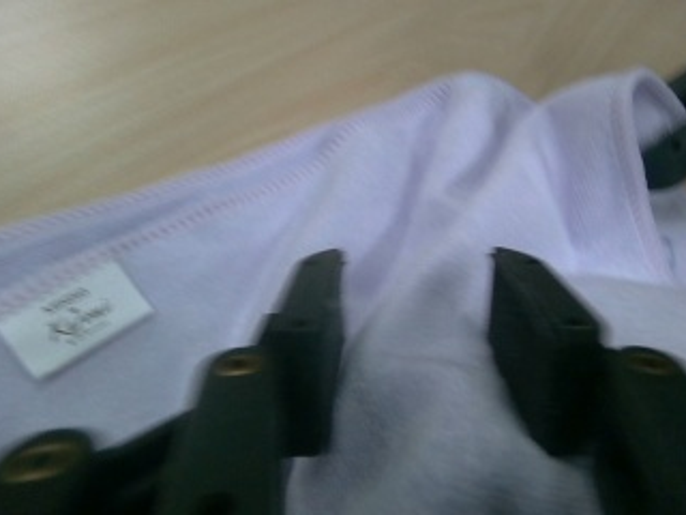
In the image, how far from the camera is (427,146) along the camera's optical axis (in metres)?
0.18

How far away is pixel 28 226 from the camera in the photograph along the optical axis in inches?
5.63

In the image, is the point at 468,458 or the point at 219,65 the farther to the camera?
the point at 219,65

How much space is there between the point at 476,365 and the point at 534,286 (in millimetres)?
22

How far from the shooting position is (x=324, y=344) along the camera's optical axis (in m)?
0.07

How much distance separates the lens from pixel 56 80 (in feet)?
0.57

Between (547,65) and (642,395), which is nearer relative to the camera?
(642,395)

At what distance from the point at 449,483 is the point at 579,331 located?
0.04 metres

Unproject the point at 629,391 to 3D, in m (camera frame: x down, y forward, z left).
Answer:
(0.018, 0.059, -0.038)

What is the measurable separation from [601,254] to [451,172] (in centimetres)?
5.9

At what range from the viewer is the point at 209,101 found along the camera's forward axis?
184 mm

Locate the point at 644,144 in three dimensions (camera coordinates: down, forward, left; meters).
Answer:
(-0.040, 0.157, -0.106)

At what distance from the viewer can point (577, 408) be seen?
2.78 inches

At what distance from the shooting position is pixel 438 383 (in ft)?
0.30

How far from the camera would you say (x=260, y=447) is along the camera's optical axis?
0.05m

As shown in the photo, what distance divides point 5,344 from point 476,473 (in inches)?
4.77

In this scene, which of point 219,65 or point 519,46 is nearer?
point 219,65
